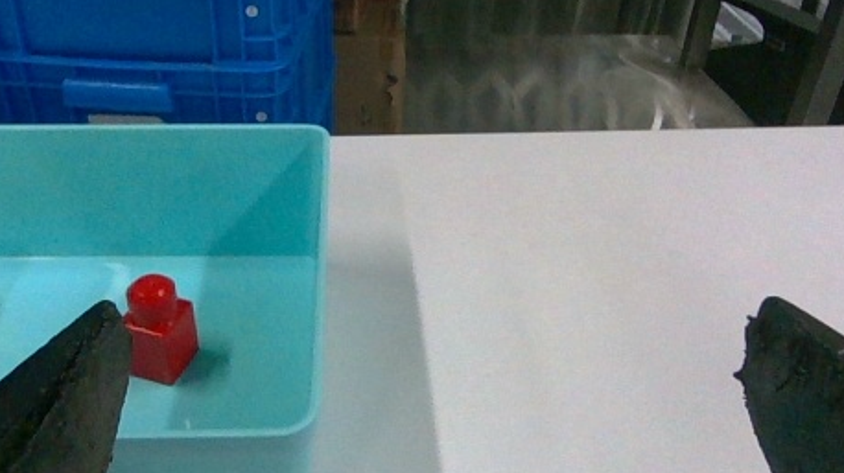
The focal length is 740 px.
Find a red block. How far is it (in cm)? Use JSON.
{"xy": [159, 326], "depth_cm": 39.3}
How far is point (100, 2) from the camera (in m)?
0.665
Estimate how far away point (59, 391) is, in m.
0.080
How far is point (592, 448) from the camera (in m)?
0.388
